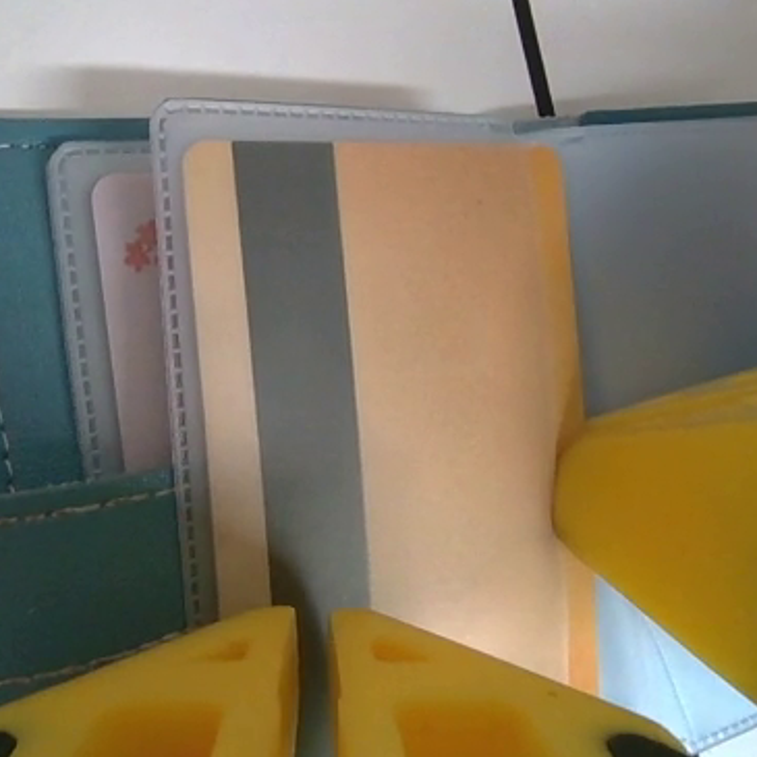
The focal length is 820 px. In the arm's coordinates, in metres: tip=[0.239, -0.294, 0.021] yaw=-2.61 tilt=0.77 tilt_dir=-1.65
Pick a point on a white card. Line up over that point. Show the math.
White card: pixel (133, 332)
Spot straight below the gripper: (261, 626)
Error right in the image ≈ -0.021 m
Error up in the image ≈ 0.035 m
Image right, in the arm's axes = (cos(yaw), sin(yaw)) = (cos(-2.61), sin(-2.61)) = (-0.862, -0.507)
Image up, in the arm's axes = (-sin(yaw), cos(yaw)) = (0.507, -0.862)
Move = error right × image right + error up × image up = -0.021 × (-0.862, -0.507) + 0.035 × (0.507, -0.862) = (0.036, -0.020) m
Target = tip + move = (0.239, -0.294) + (0.036, -0.020) = (0.275, -0.314) m
Distance to move = √(0.036² + (-0.020)²) = 0.041 m
Lined up before moving (within 0.02 m)? 0.041 ≥ 0.02, so no
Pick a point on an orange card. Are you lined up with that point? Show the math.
Orange card: pixel (451, 384)
Spot straight below the gripper: (261, 626)
Error right in the image ≈ 0.017 m
Error up in the image ≈ 0.031 m
Image right, in the arm's axes = (cos(yaw), sin(yaw)) = (cos(-2.61), sin(-2.61)) = (-0.862, -0.507)
Image up, in the arm's axes = (-sin(yaw), cos(yaw)) = (0.507, -0.862)
Move = error right × image right + error up × image up = 0.017 × (-0.862, -0.507) + 0.031 × (0.507, -0.862) = (0.001, -0.035) m
Target = tip + move = (0.239, -0.294) + (0.001, -0.035) = (0.240, -0.329) m
Distance to move = √(0.001² + (-0.035)²) = 0.035 m
Lined up (within 0.02 m)? 0.035 ≥ 0.02, so no
